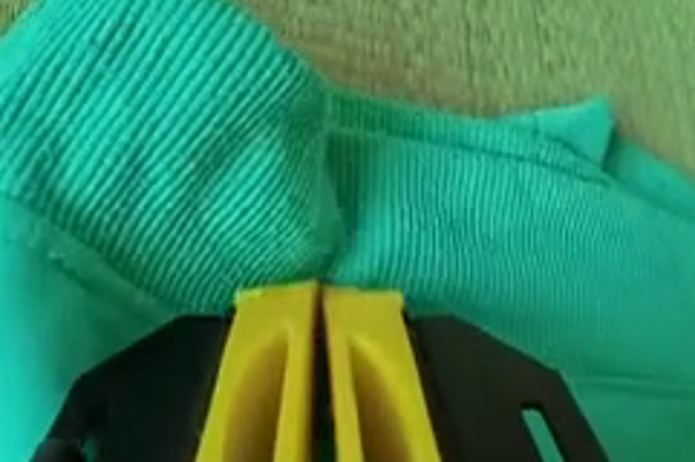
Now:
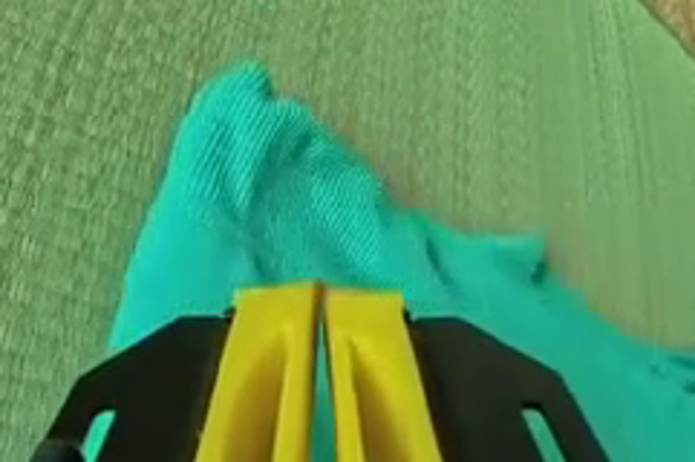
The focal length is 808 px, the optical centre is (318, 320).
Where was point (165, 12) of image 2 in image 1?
out of view
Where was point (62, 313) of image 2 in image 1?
out of view
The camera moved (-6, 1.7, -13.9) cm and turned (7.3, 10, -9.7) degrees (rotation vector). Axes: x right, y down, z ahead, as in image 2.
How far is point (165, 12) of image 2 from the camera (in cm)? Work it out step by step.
In image 1: out of view, so can't triangulate
Estimated depth ≈ 34.6 cm
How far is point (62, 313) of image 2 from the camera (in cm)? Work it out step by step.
In image 1: out of view, so can't triangulate
Estimated depth ≈ 27.2 cm
